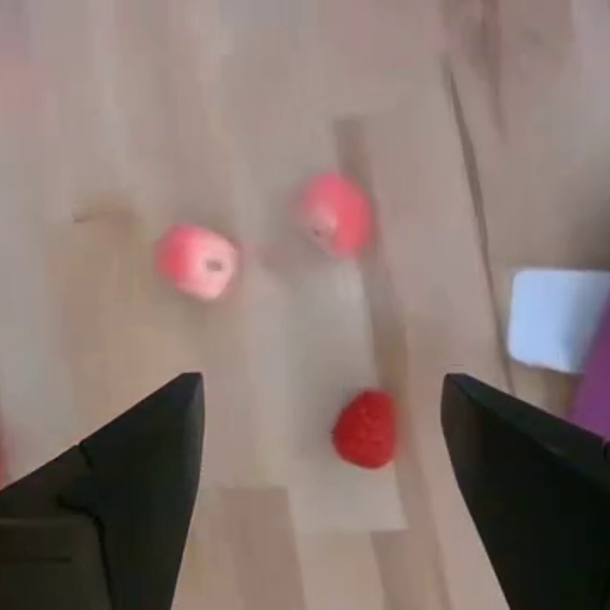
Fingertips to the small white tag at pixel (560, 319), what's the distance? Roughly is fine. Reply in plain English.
I'd put it at 110 millimeters.
